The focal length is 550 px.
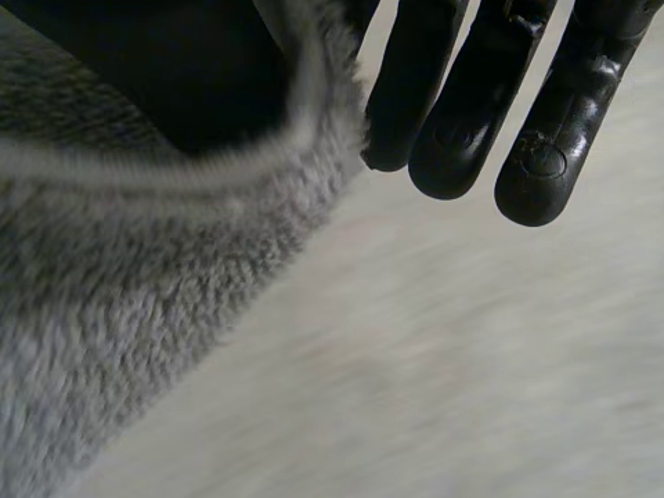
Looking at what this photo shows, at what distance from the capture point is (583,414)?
61.3cm

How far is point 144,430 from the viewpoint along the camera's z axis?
0.52 m

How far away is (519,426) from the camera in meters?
0.60

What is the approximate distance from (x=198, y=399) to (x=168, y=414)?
0.097ft

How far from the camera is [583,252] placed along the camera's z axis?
647 millimetres

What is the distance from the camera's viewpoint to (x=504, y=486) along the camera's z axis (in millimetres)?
583

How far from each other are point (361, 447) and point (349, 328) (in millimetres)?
118

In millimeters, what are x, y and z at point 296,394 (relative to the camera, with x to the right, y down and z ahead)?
(-34, 144, 556)

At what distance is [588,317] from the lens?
634 mm

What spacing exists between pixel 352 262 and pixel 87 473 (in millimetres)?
312

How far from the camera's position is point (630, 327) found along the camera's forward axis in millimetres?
641

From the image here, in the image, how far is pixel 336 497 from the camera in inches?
21.57

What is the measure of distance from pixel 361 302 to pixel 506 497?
0.842ft

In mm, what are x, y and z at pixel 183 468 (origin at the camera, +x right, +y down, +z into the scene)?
(-136, 201, 524)

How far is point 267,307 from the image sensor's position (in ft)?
1.85

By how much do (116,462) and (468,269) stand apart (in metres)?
0.40

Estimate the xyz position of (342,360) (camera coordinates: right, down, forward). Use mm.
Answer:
(11, 114, 572)

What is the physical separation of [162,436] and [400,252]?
298mm
